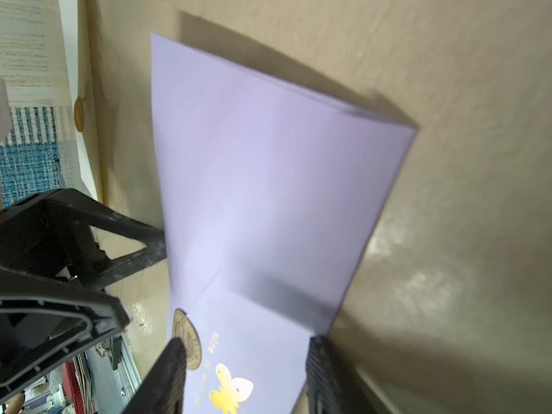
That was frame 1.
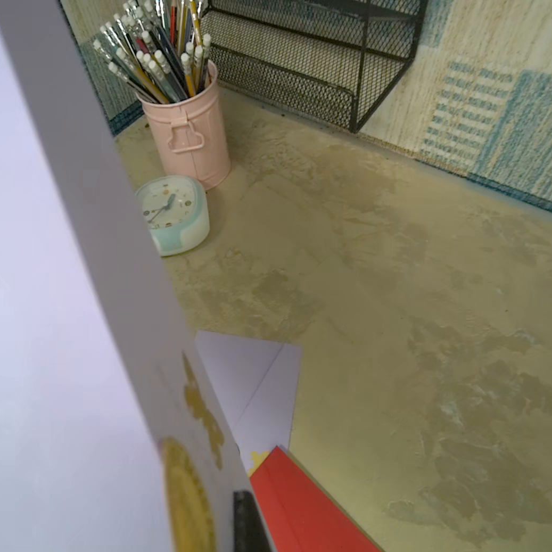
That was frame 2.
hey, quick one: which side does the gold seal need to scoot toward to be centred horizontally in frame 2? right
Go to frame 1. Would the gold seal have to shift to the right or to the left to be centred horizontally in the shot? right
